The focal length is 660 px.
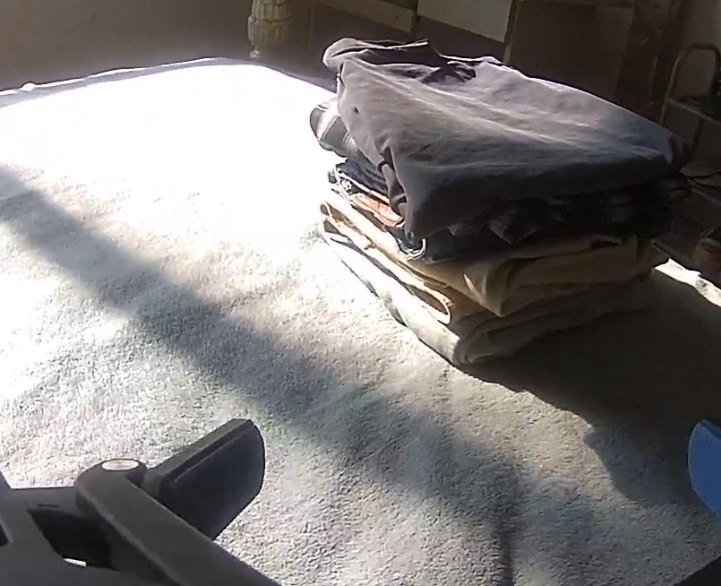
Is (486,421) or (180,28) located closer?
(486,421)

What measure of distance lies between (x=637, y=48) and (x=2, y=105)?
136.5 centimetres

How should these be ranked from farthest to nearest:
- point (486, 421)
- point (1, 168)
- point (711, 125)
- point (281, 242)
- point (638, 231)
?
1. point (711, 125)
2. point (1, 168)
3. point (281, 242)
4. point (638, 231)
5. point (486, 421)

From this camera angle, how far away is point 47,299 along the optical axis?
19.93 inches

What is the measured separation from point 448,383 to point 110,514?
39.6 cm

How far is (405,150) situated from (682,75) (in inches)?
50.14

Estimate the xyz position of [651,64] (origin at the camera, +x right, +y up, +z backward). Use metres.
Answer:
(0.681, 0.547, -1.418)

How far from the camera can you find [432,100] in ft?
1.626

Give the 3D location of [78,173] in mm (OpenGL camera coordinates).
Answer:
(-324, 129, -702)

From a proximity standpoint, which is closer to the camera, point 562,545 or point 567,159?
point 562,545

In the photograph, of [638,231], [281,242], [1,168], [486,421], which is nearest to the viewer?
[486,421]

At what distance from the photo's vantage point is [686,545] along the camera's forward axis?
0.345 metres

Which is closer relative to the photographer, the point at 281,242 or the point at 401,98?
the point at 401,98

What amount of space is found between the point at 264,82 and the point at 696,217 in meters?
1.030

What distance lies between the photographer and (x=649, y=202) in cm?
49.7

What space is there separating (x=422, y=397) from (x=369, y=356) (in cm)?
5.4

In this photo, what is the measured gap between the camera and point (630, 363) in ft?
1.641

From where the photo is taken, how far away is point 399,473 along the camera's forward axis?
1.284 ft

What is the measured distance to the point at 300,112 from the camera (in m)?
0.930

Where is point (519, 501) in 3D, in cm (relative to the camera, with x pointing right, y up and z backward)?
(9.1, -12.4, -37.4)

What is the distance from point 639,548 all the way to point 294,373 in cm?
25.4

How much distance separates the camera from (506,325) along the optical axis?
1.564 feet

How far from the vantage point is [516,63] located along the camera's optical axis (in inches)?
53.03
